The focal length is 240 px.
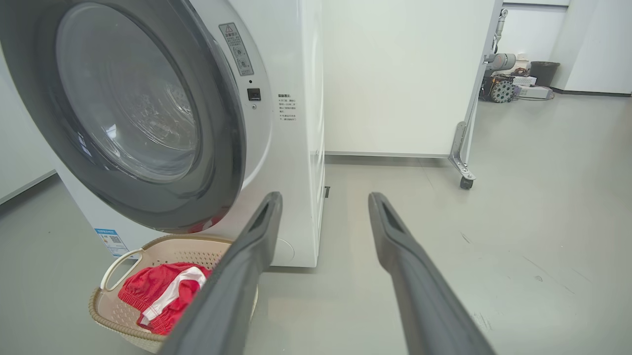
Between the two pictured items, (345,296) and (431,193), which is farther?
(431,193)

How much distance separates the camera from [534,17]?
236.5cm

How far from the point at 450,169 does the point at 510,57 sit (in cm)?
215.3

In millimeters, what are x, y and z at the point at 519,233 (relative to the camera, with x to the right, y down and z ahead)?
(645, 120, 748)

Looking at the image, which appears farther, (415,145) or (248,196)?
(415,145)

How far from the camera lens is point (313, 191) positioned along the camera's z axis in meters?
0.542

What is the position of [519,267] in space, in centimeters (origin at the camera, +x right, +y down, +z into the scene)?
(55.6, 19.5, 64.2)

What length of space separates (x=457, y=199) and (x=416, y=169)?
0.870 feet

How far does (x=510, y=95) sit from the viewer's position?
2204 millimetres

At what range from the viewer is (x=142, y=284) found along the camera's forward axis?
1.385ft

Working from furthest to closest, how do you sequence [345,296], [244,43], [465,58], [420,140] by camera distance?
[420,140], [465,58], [345,296], [244,43]

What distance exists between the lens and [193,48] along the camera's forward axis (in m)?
0.277

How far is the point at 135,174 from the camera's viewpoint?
1.595 feet

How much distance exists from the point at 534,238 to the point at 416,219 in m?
0.353

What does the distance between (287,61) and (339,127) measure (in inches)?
28.19

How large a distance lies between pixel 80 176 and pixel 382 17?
0.992 m

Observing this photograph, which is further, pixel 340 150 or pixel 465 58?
pixel 340 150

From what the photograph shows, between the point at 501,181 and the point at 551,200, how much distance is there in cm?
18.3

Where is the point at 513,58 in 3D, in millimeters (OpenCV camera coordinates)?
(2006, -1403, 2355)

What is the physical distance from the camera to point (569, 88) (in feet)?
7.688

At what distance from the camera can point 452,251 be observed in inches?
27.78

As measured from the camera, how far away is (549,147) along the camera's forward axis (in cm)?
129.3

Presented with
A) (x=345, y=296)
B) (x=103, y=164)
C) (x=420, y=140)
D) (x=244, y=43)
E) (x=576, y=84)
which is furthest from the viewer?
(x=576, y=84)
